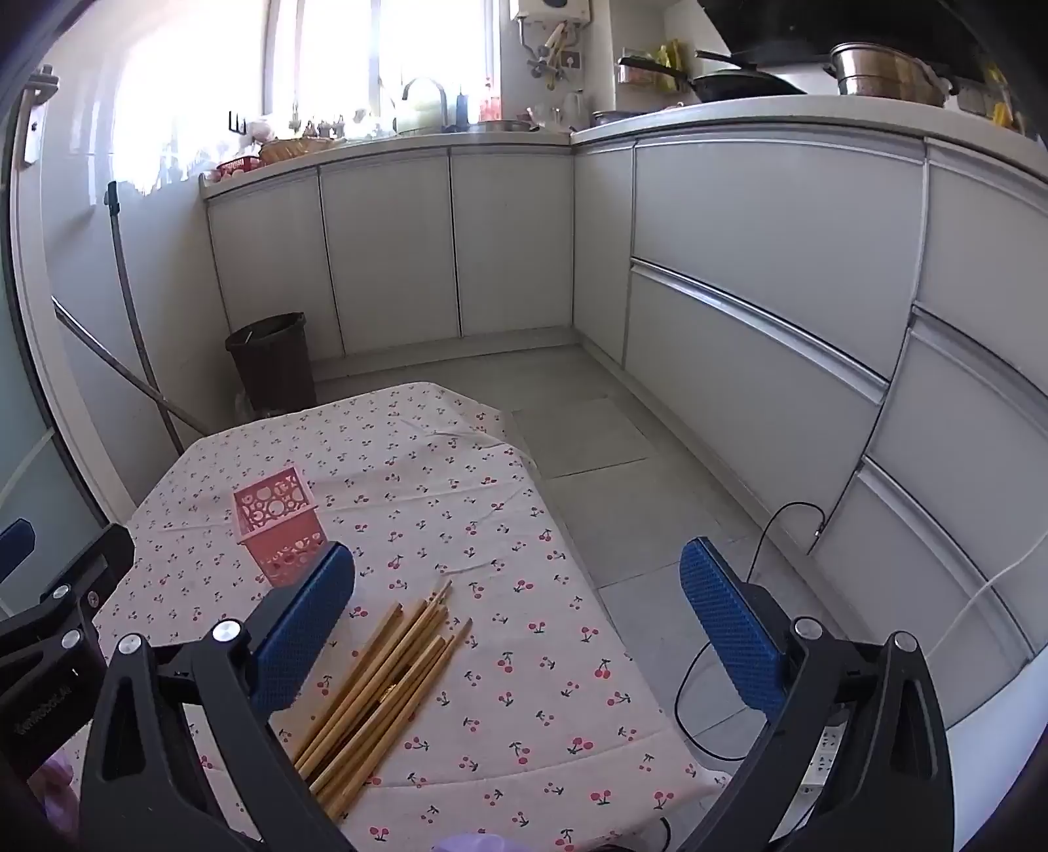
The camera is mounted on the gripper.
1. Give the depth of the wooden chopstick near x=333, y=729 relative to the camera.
21.5 centimeters
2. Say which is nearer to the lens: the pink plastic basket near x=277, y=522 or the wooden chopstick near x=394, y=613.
The pink plastic basket
